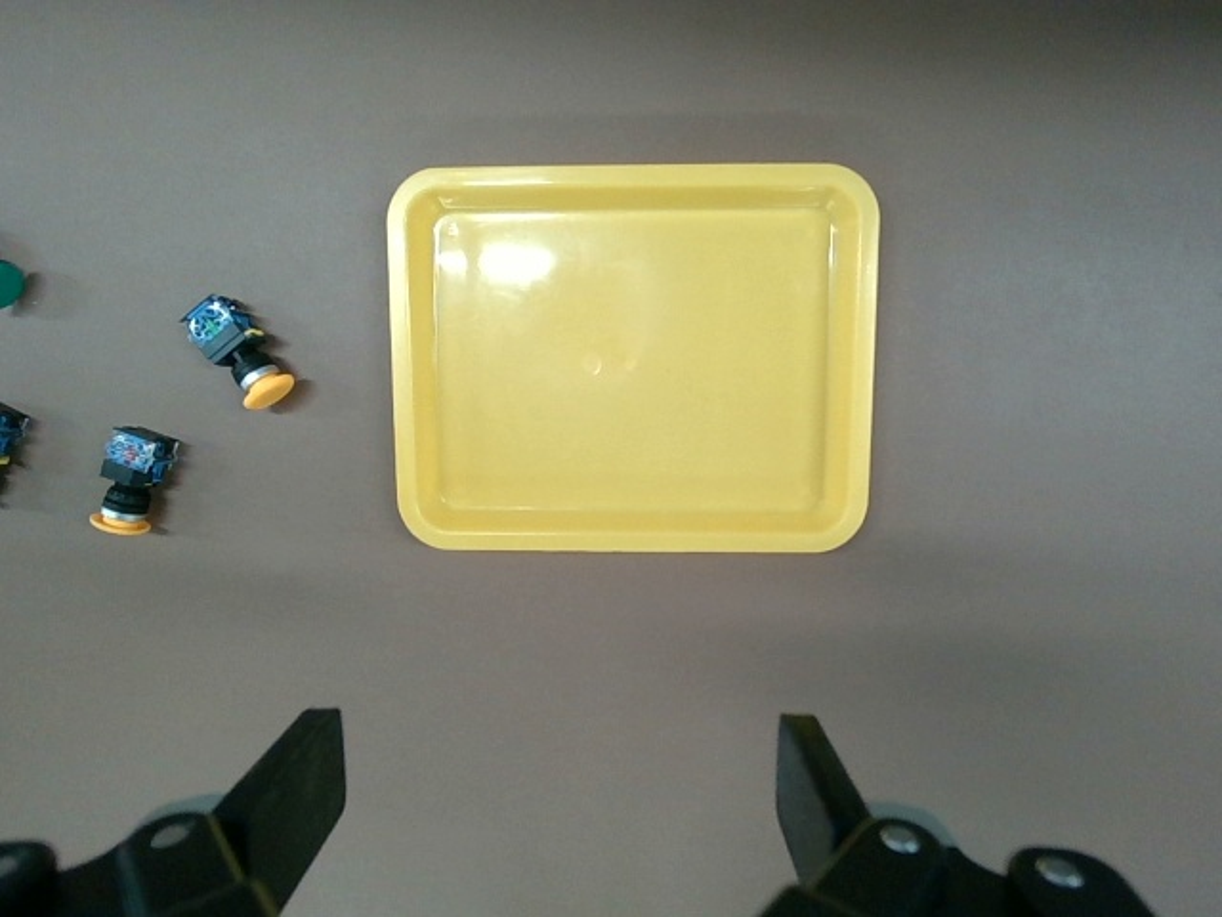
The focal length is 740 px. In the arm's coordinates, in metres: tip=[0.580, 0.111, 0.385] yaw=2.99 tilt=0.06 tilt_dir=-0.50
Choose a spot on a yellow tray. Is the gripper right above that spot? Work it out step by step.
Yellow tray: at (634, 360)
Spot straight below the gripper: (624, 490)
Error right in the image ≈ 0.009 m
Error up in the image ≈ 0.096 m
Image right, in the arm's axes = (cos(yaw), sin(yaw)) = (cos(2.99), sin(2.99)) = (-0.989, 0.151)
Image up, in the arm's axes = (-sin(yaw), cos(yaw)) = (-0.151, -0.989)
Move = error right × image right + error up × image up = 0.009 × (-0.989, 0.151) + 0.096 × (-0.151, -0.989) = (-0.023, -0.094) m
Goal = tip + move = (0.580, 0.111) + (-0.023, -0.094) = (0.557, 0.017) m
Distance to move = √((-0.023)² + (-0.094)²) = 0.097 m
Lined up (within 0.02 m)? 0.097 ≥ 0.02, so no
